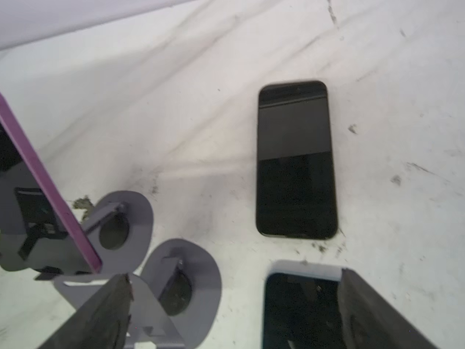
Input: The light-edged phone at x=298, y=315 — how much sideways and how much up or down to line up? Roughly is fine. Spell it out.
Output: right by two inches; down by five inches
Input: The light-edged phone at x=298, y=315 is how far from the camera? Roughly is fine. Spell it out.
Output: eight inches
